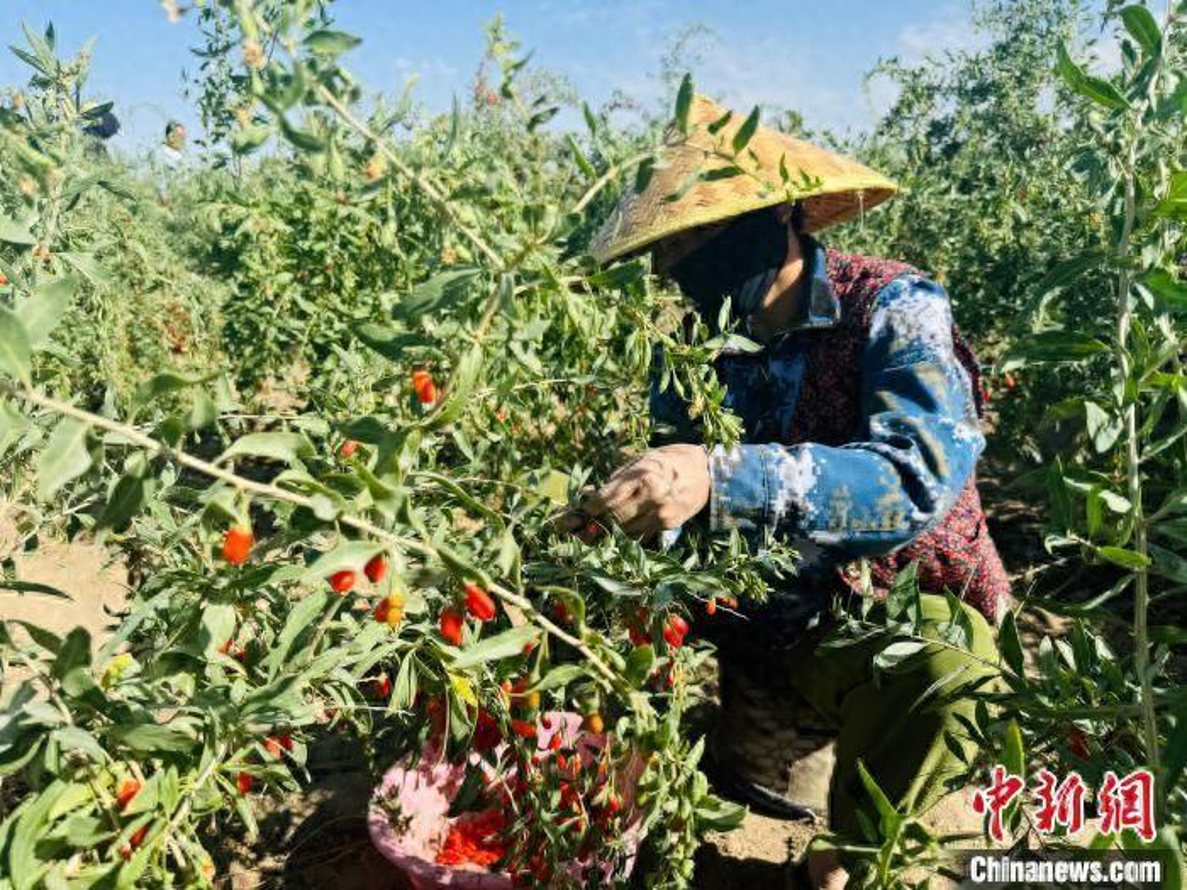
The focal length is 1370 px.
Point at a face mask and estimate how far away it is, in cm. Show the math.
Position in the image: (735, 265)
Opposite edges: (692, 300), (784, 224)
Size in pixels = sqrt((784 - 692)^2 + (300 - 224)^2) = 119 px
Actual size: about 16.6 cm
Depth = focal length * actual size / size in pixels = 1370 * 16.6 / 119 = 191.1 cm
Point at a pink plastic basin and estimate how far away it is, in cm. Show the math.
Position in the image: (434, 821)
Opposite edges: (373, 838), (638, 763)
Size in pixels = sqrt((638 - 373)^2 + (838 - 763)^2) = 275 px
Actual size: about 35.1 cm
Depth = focal length * actual size / size in pixels = 1370 * 35.1 / 275 = 174.9 cm
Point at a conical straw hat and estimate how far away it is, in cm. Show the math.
Position in the image: (740, 190)
Opposite edges: (621, 200), (889, 180)
Size in pixels = sqrt((889 - 621)^2 + (200 - 180)^2) = 269 px
Actual size: about 36.1 cm
Depth = focal length * actual size / size in pixels = 1370 * 36.1 / 269 = 183.9 cm
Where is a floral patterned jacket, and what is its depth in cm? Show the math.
Position in the image: (855, 443)
Opposite edges: (831, 250), (875, 589)
Size in pixels = sqrt((875 - 831)^2 + (589 - 250)^2) = 342 px
Actual size: about 45.8 cm
Depth = focal length * actual size / size in pixels = 1370 * 45.8 / 342 = 183.5 cm
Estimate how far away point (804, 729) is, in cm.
207.5
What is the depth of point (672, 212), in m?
1.819
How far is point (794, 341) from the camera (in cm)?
197.0
